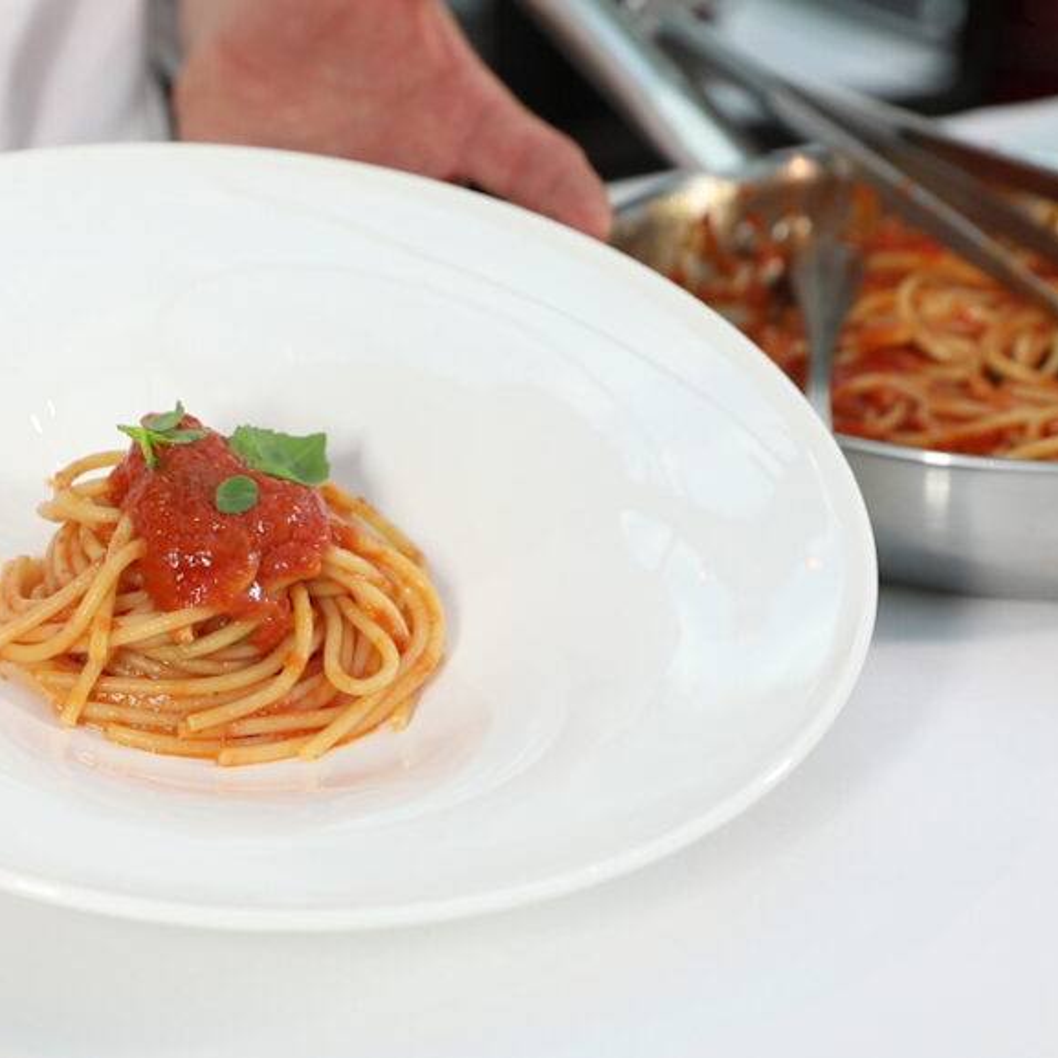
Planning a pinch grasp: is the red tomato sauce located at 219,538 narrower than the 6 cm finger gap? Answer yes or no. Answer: Yes
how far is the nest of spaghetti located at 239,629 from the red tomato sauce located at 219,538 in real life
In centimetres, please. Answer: It comes to 3 cm.
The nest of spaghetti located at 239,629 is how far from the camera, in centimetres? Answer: It's 65 cm away.
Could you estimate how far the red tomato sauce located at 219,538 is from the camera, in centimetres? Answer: Somewhere near 64 cm.
